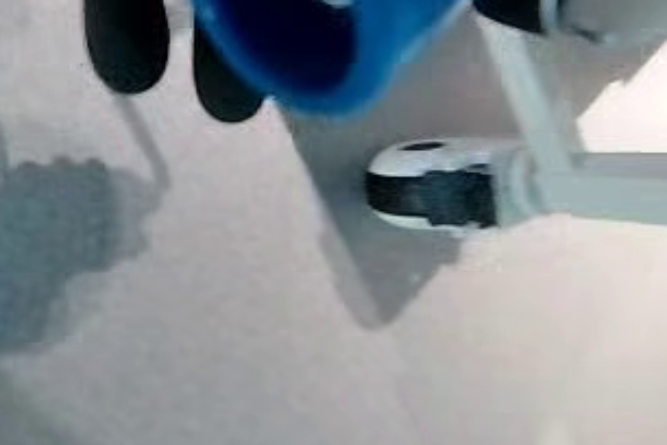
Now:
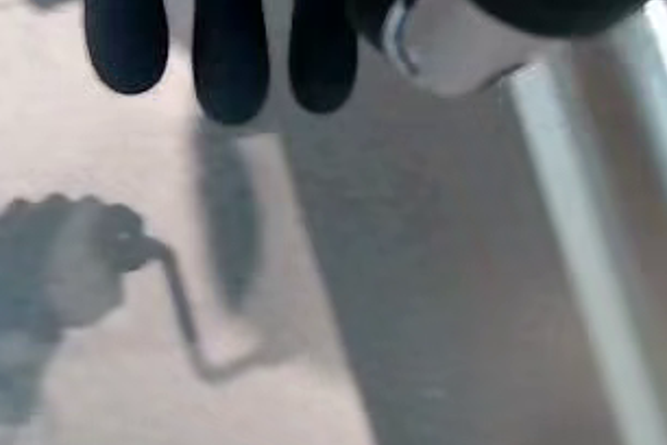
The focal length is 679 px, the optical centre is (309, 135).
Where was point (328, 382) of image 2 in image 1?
hidden
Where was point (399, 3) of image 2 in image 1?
on the gripper
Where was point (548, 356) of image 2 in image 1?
hidden
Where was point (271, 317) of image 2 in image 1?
out of view
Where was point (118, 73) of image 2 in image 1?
on the gripper
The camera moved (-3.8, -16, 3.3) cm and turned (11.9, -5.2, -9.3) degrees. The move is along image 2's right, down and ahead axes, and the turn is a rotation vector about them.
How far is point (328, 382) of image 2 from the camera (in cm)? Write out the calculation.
Match in image 1: hidden, so can't triangulate
Depth ≈ 51.8 cm
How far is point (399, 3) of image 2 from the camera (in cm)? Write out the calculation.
Match in image 1: it moves with the camera, so can't triangulate
Depth ≈ 10.0 cm
